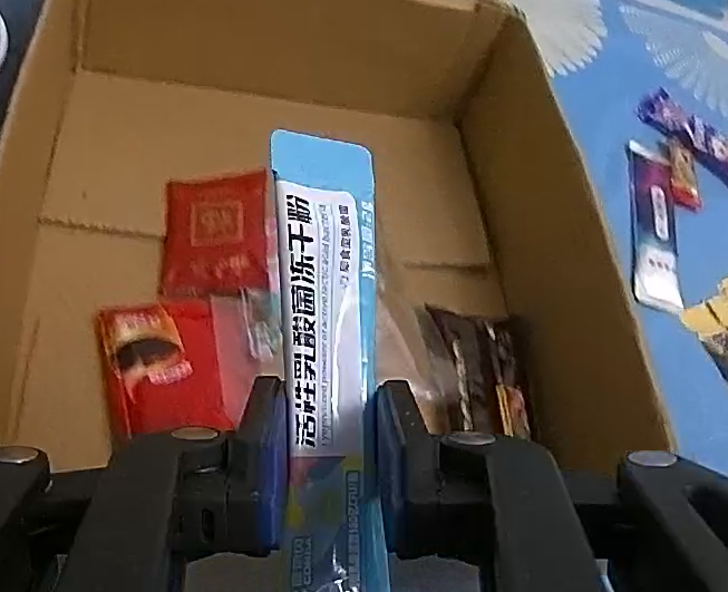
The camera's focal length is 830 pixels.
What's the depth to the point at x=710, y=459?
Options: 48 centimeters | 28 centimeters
48 centimeters
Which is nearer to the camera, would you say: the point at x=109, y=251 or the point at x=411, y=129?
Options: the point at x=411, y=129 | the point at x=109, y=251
the point at x=109, y=251
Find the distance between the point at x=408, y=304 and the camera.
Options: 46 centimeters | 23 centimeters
46 centimeters
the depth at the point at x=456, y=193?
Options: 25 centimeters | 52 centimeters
52 centimeters
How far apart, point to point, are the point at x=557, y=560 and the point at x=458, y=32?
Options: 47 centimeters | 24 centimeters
47 centimeters
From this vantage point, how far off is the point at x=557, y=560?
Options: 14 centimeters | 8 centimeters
8 centimeters
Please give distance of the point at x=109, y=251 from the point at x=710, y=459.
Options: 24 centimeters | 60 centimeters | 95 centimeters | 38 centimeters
38 centimeters
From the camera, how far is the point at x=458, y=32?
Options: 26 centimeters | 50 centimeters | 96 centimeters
50 centimeters
